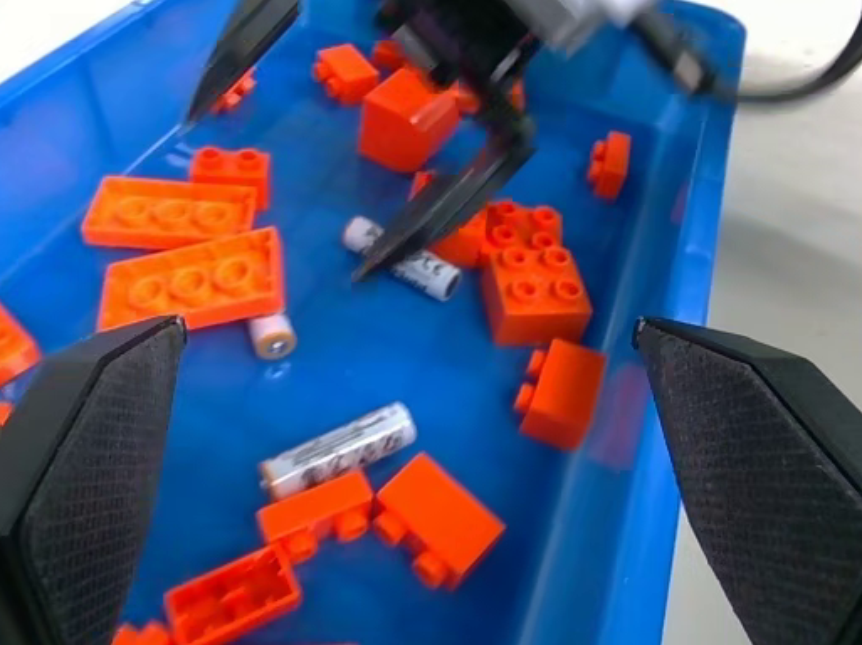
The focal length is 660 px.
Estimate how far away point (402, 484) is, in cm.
17.6
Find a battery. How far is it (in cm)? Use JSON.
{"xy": [338, 449], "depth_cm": 18.4}
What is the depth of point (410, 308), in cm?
23.3
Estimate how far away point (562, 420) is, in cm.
19.3
